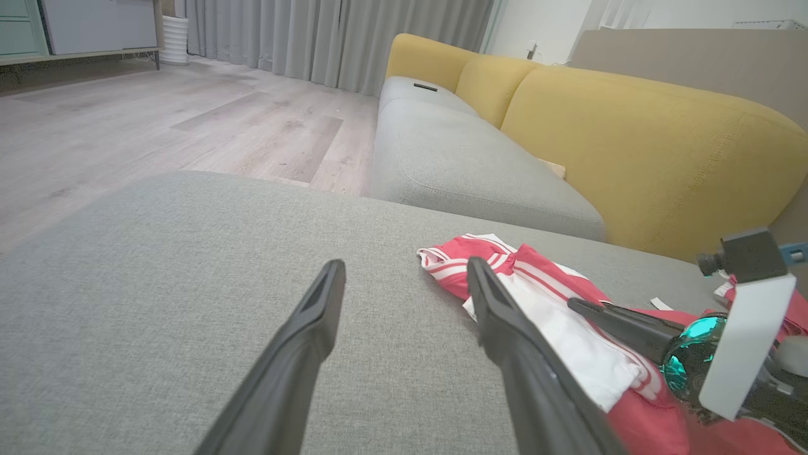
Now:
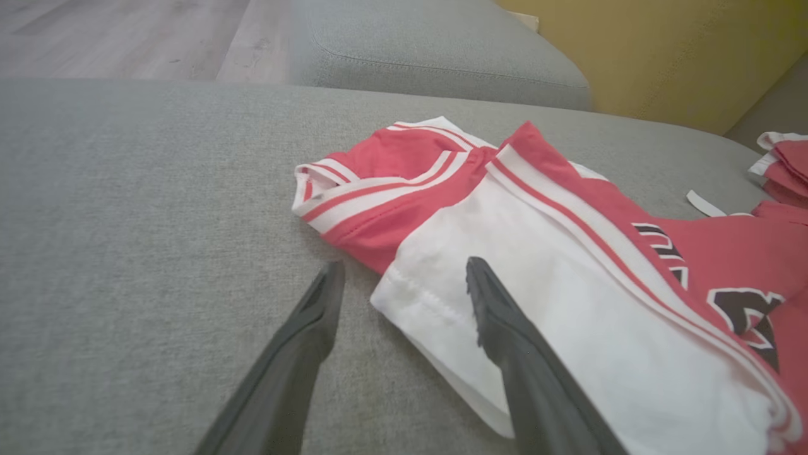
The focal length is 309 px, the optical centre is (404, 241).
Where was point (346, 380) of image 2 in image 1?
[448, 340]
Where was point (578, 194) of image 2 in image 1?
[562, 283]
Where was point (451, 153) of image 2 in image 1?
[498, 254]
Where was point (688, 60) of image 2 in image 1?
[679, 211]
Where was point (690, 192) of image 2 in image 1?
[655, 298]
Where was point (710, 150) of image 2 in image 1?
[688, 277]
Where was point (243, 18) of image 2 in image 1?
[334, 140]
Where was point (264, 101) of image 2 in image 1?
[390, 212]
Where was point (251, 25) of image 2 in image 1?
[339, 145]
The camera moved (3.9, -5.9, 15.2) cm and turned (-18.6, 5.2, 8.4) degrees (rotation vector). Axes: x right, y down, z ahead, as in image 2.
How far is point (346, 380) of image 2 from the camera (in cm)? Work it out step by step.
Match in image 1: (448, 340)
Lens distortion: small
Corrected for the turn = (448, 340) rotated by (18.6, -5.2, -8.4) degrees = (424, 231)
Disparity in y = 231 - 380 = -149 px
Pixels from centre = 231 - 241 = -10 px
Depth = (focal length * move down - pixels from centre * move ahead) / disparity = (309 * (-5.9) - (-10) * 15.2) / (-149) = (-1823.1 - (-152)) / (-149) = -1671.1 / (-149) = 11.2 cm
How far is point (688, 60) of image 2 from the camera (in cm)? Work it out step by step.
Match in image 1: (679, 211)
Lens distortion: too large to triangulate
Depth by eye: about 50.1 cm
